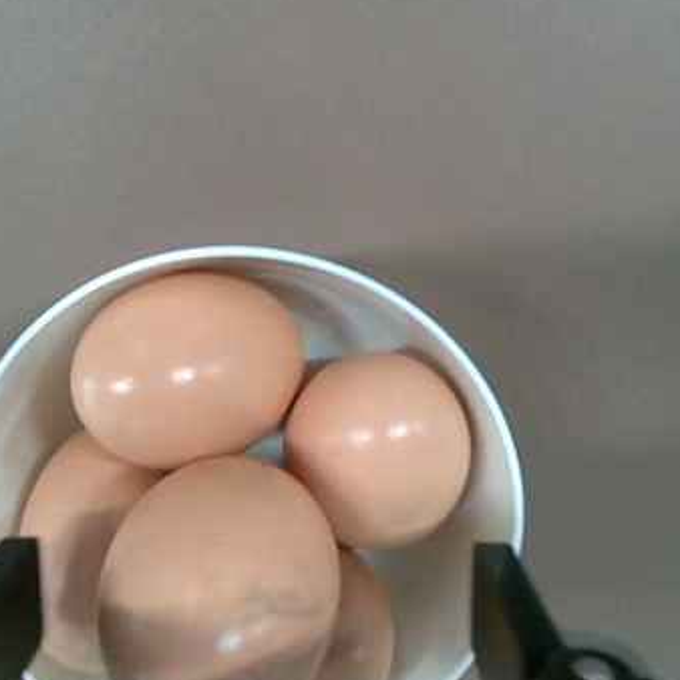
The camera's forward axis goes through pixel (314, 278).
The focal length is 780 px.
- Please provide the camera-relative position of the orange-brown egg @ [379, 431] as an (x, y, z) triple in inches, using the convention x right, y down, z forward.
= (0.5, 1.2, 6.3)
